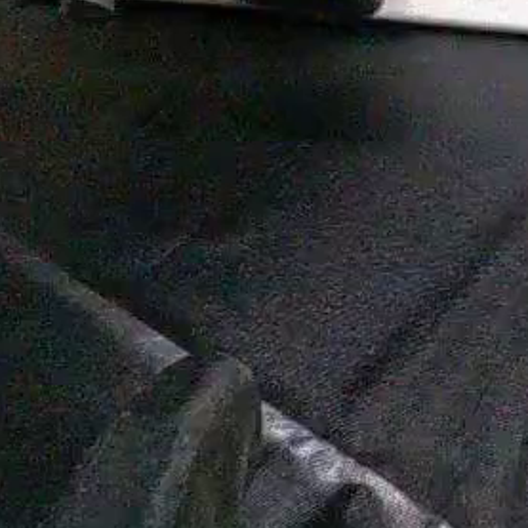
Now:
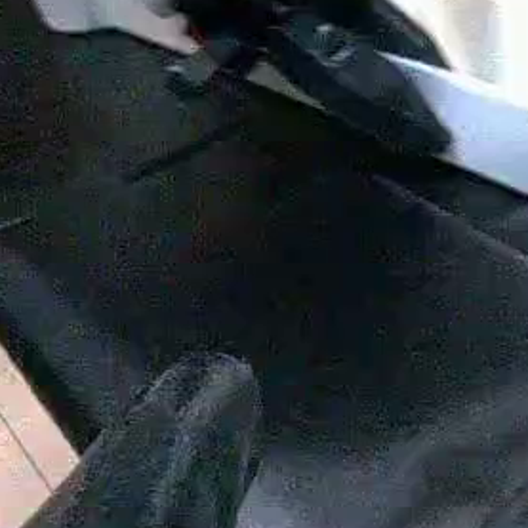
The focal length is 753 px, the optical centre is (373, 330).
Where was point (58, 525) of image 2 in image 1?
on the gripper
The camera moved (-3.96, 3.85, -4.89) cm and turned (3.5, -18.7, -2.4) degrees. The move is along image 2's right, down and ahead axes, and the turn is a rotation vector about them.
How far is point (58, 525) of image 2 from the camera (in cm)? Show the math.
In image 1: it moves with the camera, so can't triangulate
Depth by eye ≈ 6.8 cm
